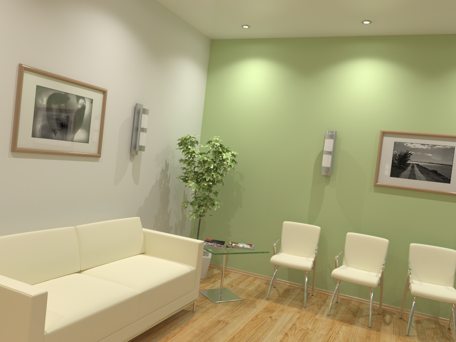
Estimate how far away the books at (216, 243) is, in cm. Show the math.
Opposite edges: (204, 241), (224, 245)
Real size ≈ 24.4 cm
Size in the image = √((224 − 204)² + (245 − 241)²) = 20 px
Focal length ≈ 390 px
Distance from the camera = focal length × real size ÷ size in the image = 390 × 24.4 ÷ 20 = 475.8 cm
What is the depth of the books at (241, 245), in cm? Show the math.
Opposite edges: (225, 243), (254, 246)
Real size ≈ 33.1 cm
Size in the image = √((254 − 225)² + (246 − 243)²) = 29 px
Distance from the camera = focal length × real size ÷ size in the image = 390 × 33.1 ÷ 29 = 445.1 cm
